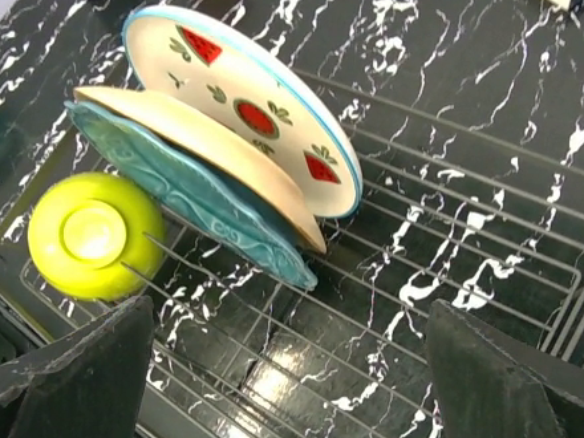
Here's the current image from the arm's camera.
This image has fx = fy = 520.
If one arm comes in from the left edge of the photo and another from the right, which arm is farther from the white plate near (x=185, y=55), left or right? -> right
Taking min over x of the image's centre point and the white plate near (x=185, y=55), which would be picked, the object or the centre? -> the object
